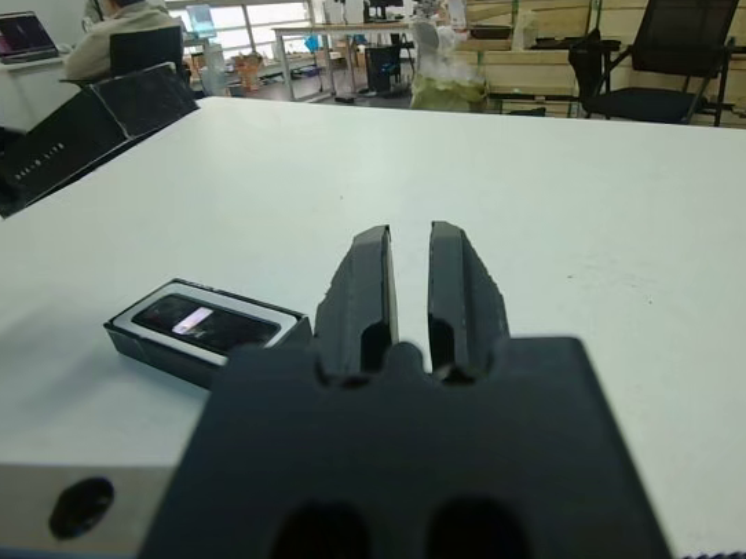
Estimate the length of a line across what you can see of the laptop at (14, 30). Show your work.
Actual size ≈ 23.0 cm
Opposite edges: (12, 12), (18, 60)
Size in the image = √((18 − 12)² + (60 − 12)²) = 48 px
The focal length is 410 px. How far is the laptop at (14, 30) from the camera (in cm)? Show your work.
Distance from the camera = focal length × actual size ÷ size in the image = 410 × 23.0 ÷ 48 = 196.5 cm
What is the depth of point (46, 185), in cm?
23.2
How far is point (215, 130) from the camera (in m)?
0.703
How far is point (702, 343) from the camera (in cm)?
21.6
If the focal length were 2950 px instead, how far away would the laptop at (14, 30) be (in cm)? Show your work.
Distance from the camera = focal length × actual size ÷ size in the image = 2950 × 23.0 ÷ 48 = 1413.5 cm
